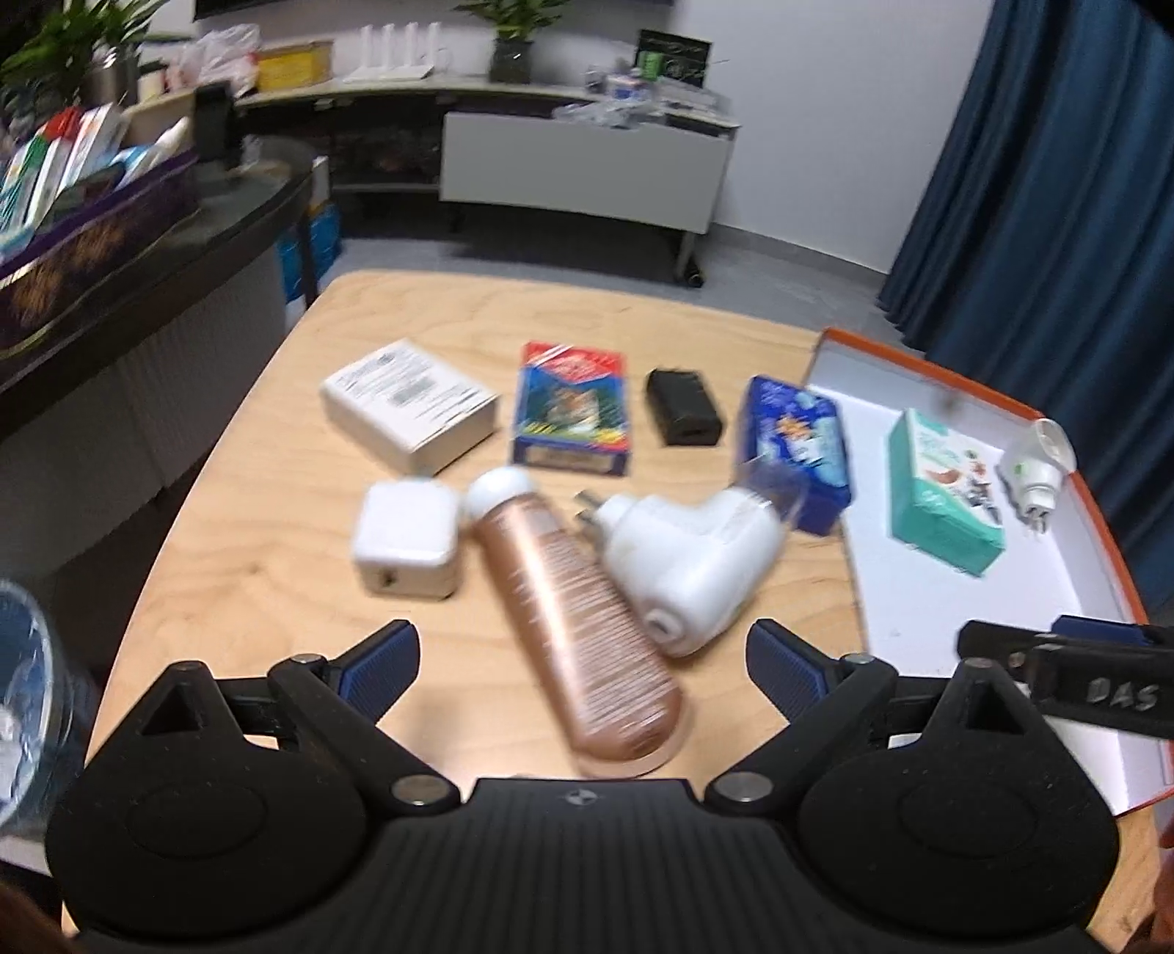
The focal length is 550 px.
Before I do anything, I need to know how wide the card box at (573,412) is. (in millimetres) 57 mm
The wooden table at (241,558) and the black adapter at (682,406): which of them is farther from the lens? the black adapter
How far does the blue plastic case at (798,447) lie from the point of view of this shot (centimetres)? 26.6 cm
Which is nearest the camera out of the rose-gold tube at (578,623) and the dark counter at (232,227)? the rose-gold tube
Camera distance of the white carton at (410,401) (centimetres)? 25.0 cm
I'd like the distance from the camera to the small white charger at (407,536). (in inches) 7.8 in
